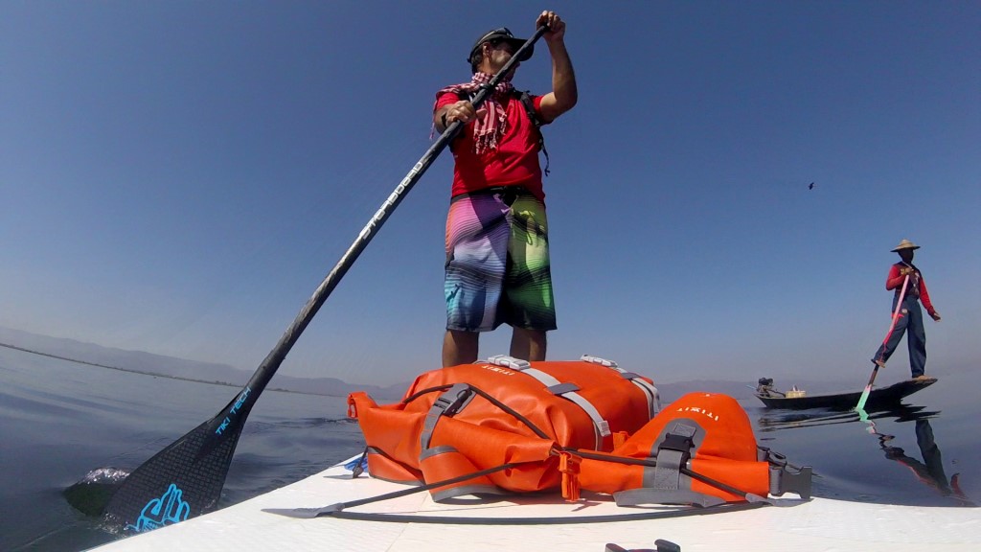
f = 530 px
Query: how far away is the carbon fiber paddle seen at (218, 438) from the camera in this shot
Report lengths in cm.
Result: The depth is 153.1 cm.
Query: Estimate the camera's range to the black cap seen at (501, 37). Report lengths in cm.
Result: That's 228.6 cm.
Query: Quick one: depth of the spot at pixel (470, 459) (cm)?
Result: Roughly 121.3 cm from the viewpoint.
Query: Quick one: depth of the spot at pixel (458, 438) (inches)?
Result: Roughly 48.4 in.
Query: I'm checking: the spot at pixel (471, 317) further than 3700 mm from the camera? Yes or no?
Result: No.
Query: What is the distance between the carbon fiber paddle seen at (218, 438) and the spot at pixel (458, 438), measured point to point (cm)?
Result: approx 77.3 cm
